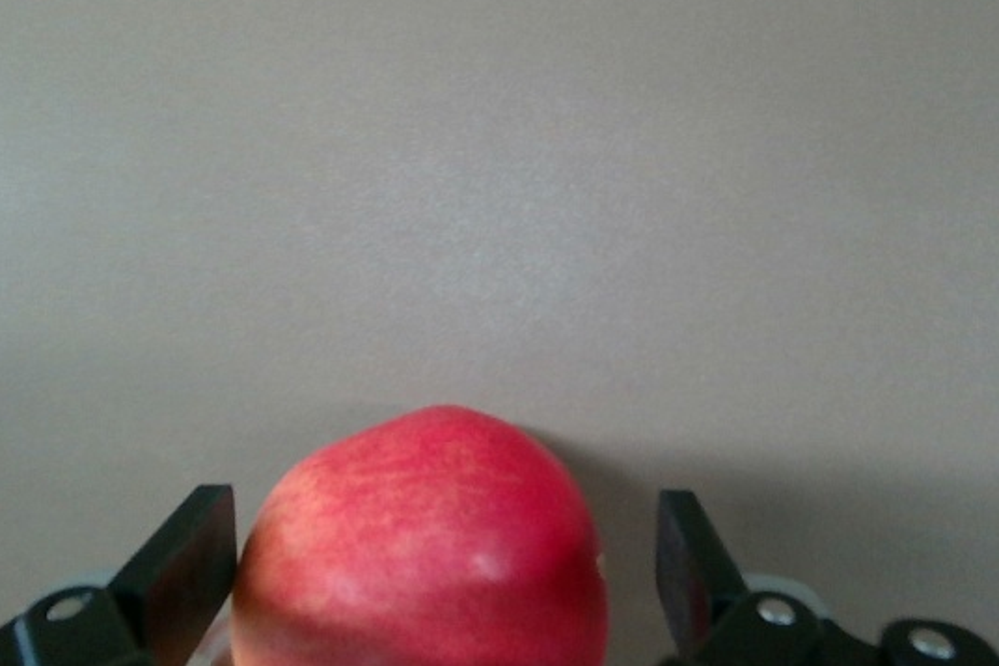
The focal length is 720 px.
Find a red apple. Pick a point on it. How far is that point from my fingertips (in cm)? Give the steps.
Where the fingertips would meet: at (453, 506), depth ≈ 16.4 cm
Red apple: at (424, 556), depth ≈ 13.5 cm
Ahead = object depth − fingertip depth = 13.5 − 16.4 = -2.9 cm
Right of the fingertips ≈ -0.4 cm
Down from the fingertips ≈ -0.1 cm
Total distance = √(ahead² + right² + down²) = √((-2.9)² + (-0.4)² + (-0.1)²) = 2.9 cm
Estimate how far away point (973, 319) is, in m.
0.18
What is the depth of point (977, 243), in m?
0.19
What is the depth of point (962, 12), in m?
0.20
